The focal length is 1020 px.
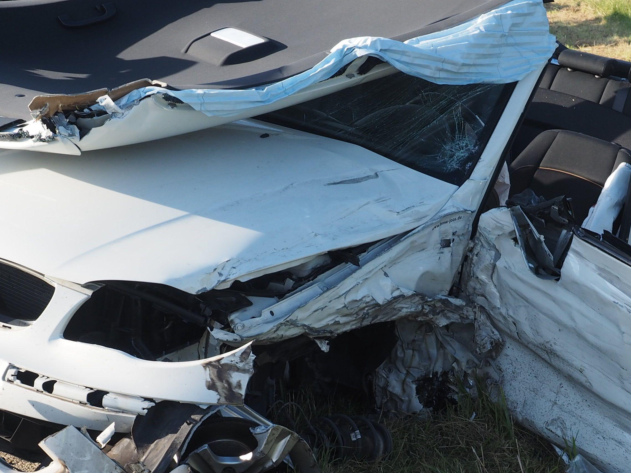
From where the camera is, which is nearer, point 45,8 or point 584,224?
point 584,224

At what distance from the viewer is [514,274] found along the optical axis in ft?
11.4

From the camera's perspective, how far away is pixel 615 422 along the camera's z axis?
133 inches

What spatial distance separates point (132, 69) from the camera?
14.3 feet

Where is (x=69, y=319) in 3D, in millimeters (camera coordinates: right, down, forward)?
(-711, 242, 2985)

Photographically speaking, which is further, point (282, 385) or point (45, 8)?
point (45, 8)

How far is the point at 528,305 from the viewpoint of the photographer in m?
3.47

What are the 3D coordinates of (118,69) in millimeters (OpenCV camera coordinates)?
(-824, -697, 4383)

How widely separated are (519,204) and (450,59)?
0.61 metres

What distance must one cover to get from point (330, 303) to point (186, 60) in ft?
5.41

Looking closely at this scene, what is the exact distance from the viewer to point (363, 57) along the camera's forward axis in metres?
3.54

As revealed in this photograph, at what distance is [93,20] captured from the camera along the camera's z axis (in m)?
4.77

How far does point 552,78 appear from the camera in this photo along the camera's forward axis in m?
5.73

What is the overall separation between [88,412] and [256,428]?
481mm

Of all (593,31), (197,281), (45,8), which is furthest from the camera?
(593,31)

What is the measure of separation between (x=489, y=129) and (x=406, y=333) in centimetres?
87

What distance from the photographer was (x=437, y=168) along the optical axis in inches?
149

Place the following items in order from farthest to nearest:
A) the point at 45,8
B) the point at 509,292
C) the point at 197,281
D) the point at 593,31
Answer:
the point at 593,31
the point at 45,8
the point at 509,292
the point at 197,281

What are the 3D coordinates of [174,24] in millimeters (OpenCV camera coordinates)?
(-642, -963, 4773)

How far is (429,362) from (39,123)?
61.9 inches

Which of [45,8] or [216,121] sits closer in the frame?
[216,121]

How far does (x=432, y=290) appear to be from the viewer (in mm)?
3501

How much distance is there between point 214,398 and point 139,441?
0.24 m
